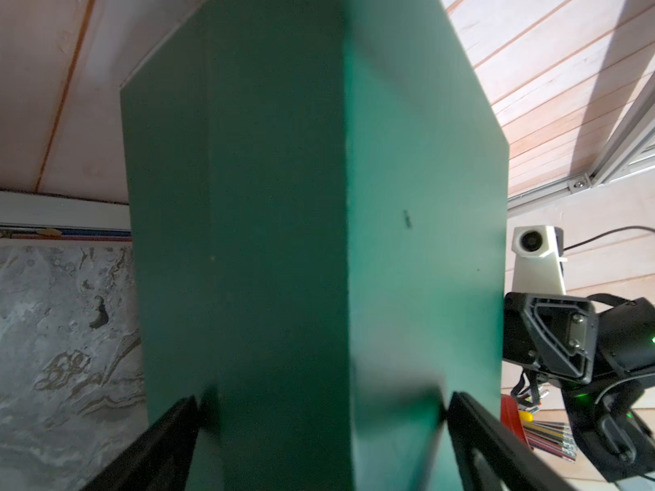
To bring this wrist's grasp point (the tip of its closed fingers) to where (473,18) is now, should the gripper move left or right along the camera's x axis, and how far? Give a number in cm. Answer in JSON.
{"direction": "right", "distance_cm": 9.1}

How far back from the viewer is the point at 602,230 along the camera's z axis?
1.943ft

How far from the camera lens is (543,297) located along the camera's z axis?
229 mm

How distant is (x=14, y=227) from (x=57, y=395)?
94mm

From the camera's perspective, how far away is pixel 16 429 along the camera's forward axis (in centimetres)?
13.5

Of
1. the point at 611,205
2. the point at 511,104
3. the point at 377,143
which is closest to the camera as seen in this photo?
the point at 377,143

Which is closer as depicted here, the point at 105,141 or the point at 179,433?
the point at 179,433

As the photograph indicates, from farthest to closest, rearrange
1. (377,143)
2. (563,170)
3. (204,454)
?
(563,170) → (204,454) → (377,143)

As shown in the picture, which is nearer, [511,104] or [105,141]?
[105,141]

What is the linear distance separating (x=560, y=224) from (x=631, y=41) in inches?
19.76

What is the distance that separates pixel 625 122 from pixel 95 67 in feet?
1.734

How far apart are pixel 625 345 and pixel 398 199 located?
0.358 metres

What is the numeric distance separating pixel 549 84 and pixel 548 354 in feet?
0.730

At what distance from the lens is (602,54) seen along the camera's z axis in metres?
0.233

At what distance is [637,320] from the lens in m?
0.273

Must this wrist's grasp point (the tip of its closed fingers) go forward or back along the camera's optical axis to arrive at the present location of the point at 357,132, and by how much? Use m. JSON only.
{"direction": "back", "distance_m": 0.039}

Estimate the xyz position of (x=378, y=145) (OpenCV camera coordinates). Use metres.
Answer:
(0.011, -0.021, 0.061)

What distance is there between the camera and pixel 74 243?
0.580 ft

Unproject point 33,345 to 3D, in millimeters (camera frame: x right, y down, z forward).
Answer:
(-162, 52, 149)

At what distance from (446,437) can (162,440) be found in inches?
3.86

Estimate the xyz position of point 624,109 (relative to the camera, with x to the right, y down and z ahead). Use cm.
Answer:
(35.8, -15.3, 33.9)

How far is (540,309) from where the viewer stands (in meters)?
0.232

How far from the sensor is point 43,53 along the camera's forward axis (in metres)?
0.112

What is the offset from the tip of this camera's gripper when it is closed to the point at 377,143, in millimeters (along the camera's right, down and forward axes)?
(12, -73, -33)

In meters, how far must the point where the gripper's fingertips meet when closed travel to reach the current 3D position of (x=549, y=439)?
0.673

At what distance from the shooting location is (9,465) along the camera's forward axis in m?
0.130

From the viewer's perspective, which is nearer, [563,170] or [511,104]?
[511,104]
